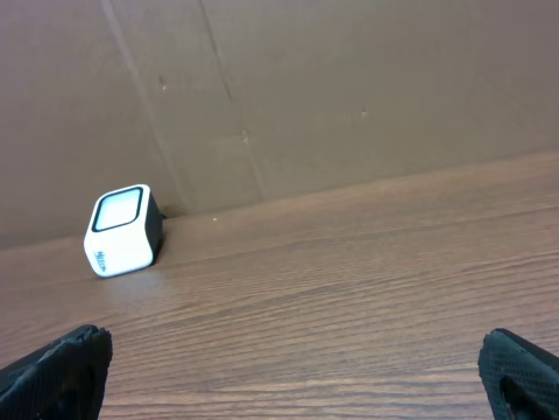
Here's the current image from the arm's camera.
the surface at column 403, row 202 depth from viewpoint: 52.8 cm
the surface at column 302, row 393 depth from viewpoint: 29.8 cm
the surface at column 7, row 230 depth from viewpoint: 78.8 cm
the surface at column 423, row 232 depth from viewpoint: 44.9 cm
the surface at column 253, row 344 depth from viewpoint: 36.2 cm
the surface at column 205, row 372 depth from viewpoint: 34.7 cm
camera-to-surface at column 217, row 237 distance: 58.7 cm
